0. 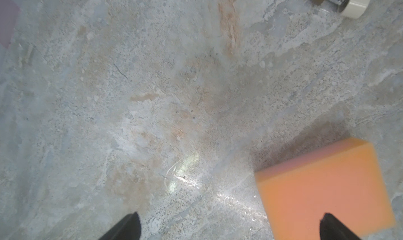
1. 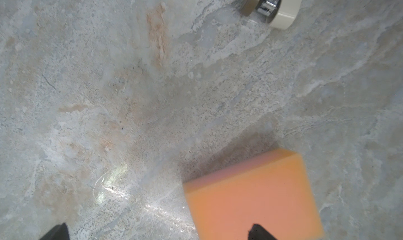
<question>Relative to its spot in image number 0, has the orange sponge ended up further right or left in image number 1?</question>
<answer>left</answer>
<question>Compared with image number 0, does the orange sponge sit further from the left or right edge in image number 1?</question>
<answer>right</answer>
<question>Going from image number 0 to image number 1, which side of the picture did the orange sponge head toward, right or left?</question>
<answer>left</answer>
